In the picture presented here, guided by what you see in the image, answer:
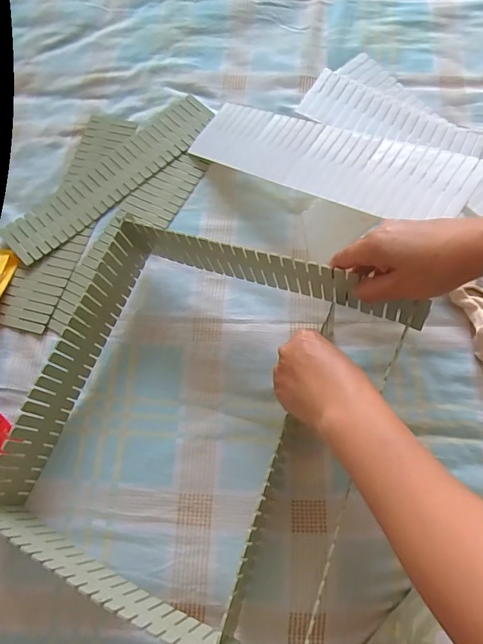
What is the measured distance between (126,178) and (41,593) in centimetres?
46.9

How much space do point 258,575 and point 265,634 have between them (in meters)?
0.048

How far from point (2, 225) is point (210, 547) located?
0.452 metres

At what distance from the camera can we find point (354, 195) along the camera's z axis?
18.08 inches

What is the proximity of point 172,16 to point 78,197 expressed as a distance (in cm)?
33.2

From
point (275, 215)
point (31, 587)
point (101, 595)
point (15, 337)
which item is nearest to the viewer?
point (101, 595)

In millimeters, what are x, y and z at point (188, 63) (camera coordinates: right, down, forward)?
(-77, -373, 643)

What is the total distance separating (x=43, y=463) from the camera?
451mm

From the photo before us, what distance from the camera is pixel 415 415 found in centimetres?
45.6

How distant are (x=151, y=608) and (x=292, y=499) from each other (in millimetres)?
154

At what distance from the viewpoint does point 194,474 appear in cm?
43.9

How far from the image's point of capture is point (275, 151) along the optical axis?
52.8cm

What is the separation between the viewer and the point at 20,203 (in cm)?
57.8

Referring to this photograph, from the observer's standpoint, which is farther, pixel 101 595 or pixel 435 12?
pixel 435 12

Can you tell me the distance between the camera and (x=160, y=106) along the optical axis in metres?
0.613

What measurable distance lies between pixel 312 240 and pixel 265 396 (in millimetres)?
200

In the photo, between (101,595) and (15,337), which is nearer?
(101,595)

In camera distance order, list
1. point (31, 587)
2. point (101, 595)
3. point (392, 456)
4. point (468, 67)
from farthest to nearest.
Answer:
point (468, 67) > point (31, 587) > point (101, 595) > point (392, 456)

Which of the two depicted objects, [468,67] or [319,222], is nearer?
[319,222]

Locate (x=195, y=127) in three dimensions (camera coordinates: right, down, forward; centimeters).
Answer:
(-6.1, -26.1, 59.9)

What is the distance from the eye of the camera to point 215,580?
408mm

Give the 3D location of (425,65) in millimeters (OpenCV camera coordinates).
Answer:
(263, -367, 635)

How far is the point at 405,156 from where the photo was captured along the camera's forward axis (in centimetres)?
45.7
